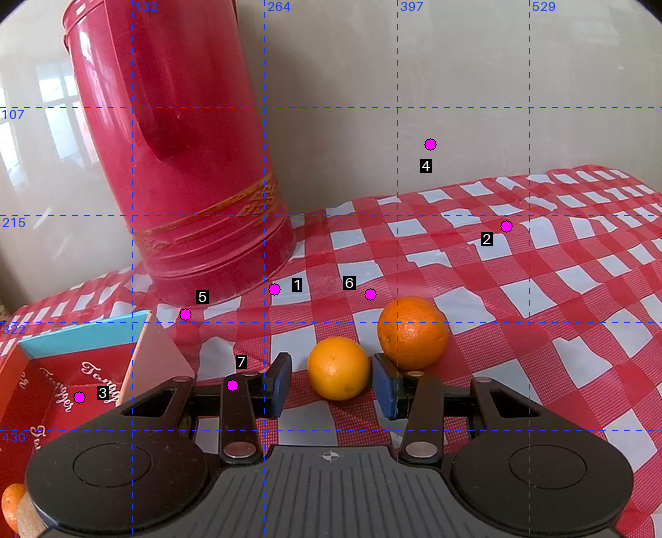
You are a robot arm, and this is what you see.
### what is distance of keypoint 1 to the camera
about 9.5 inches

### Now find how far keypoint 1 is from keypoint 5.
about 3.1 inches

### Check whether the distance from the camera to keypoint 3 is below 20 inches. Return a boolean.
true

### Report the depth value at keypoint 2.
about 9.6 inches

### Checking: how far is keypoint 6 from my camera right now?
about 8.4 inches

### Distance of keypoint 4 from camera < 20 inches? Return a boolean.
true

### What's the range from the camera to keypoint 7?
about 3.6 inches

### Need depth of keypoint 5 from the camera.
about 9.2 inches

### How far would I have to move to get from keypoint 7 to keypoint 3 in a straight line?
about 7.6 inches

